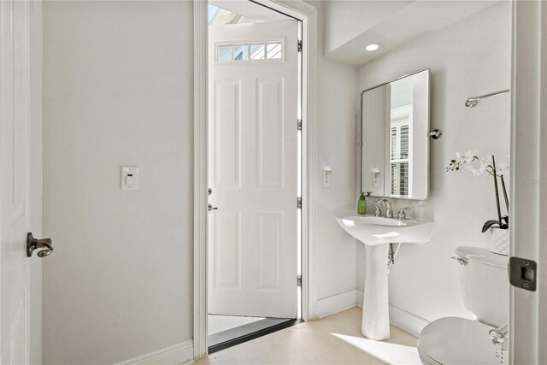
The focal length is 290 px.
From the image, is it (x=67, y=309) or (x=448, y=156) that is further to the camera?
(x=448, y=156)

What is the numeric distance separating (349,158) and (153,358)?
75.4 inches

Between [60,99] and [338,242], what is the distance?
2014 mm

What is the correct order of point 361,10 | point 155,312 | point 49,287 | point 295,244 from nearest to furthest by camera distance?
1. point 49,287
2. point 155,312
3. point 361,10
4. point 295,244

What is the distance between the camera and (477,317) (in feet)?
4.78

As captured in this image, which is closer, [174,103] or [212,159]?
[174,103]

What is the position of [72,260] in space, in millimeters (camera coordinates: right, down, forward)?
(-948, 366, 1382)

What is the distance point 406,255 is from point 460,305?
0.44 m

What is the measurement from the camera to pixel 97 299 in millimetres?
1446

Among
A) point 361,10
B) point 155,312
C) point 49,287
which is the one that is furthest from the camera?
point 361,10

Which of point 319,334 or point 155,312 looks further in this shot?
point 319,334

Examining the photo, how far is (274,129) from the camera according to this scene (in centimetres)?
222

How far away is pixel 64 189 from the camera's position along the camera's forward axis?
4.44ft

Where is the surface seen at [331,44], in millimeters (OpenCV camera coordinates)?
(429, -1029, 2182)

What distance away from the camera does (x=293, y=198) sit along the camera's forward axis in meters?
2.23

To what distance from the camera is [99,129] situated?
143cm

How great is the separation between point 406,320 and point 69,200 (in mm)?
2184

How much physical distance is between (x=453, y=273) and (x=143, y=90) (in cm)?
208

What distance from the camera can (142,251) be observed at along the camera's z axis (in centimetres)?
156

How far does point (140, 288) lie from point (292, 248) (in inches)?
43.1

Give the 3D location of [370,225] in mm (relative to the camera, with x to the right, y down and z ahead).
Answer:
(604, 266, 1828)

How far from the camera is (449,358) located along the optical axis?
1.12 metres

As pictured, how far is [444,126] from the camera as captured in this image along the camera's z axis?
1837mm
